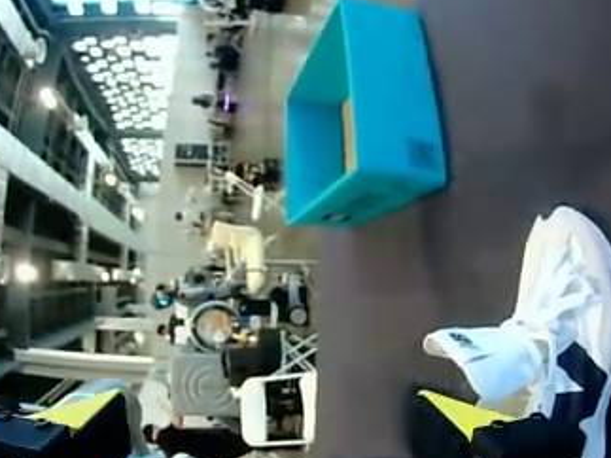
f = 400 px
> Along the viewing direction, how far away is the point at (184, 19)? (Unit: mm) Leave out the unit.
6306
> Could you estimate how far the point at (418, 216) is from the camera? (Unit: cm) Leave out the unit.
60.0
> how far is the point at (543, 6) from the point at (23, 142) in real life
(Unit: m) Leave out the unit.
6.767
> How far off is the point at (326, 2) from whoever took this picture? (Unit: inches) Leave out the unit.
136.1
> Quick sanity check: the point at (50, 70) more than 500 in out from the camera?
no
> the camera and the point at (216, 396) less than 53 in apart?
no
